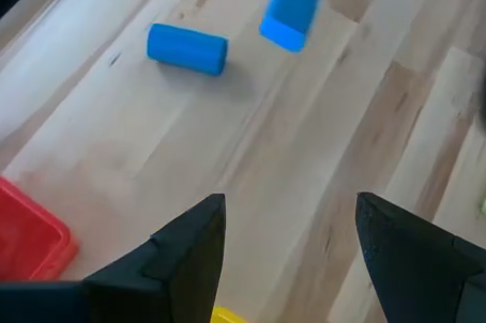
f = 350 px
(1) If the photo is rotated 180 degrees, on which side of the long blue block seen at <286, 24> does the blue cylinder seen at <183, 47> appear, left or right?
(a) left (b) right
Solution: b
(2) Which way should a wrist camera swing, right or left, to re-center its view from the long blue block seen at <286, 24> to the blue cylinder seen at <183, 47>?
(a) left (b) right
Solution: a
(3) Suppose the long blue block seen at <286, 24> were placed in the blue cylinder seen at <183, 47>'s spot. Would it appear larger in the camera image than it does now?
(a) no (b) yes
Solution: a
